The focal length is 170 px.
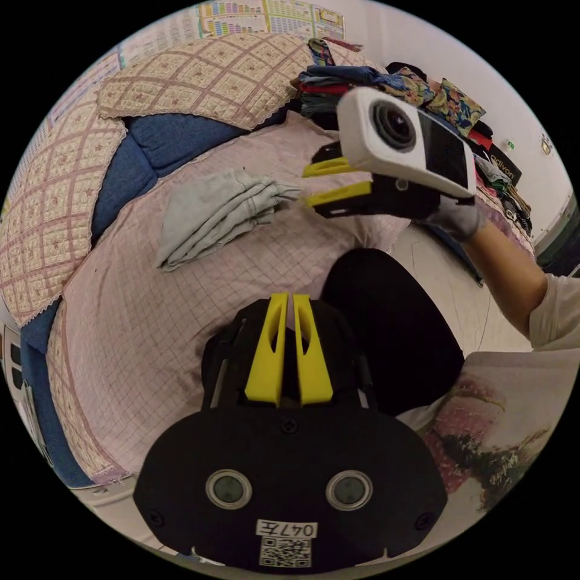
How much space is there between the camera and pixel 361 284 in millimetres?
340

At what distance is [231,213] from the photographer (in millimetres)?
323

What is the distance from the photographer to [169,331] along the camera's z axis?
0.970ft

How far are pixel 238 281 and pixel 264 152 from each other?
586 millimetres

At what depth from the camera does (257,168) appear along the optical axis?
495 millimetres

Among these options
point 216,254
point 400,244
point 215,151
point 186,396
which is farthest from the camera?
point 400,244

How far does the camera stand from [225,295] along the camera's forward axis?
32.1 centimetres

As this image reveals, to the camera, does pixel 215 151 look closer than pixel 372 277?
No

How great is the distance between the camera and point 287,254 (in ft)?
1.198

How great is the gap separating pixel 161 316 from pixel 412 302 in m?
0.545

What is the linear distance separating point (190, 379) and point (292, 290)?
11.05 inches

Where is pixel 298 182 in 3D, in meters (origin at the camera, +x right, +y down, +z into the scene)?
(0.017, -0.345, 0.450)

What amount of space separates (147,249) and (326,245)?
51.4cm

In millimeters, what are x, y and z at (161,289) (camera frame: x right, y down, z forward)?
(-312, -15, 330)

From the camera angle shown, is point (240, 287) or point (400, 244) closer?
point (240, 287)

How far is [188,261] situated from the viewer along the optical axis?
0.349 metres

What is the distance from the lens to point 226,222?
1.066 ft

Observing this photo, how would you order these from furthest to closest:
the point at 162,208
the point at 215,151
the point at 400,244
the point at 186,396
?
the point at 400,244, the point at 215,151, the point at 162,208, the point at 186,396

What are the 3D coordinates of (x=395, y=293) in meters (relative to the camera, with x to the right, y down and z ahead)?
(0.215, -0.003, 0.316)

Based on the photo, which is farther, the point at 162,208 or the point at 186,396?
the point at 162,208

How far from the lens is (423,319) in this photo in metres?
0.287

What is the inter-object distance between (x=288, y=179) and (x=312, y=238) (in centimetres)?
24.7

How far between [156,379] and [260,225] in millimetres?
426
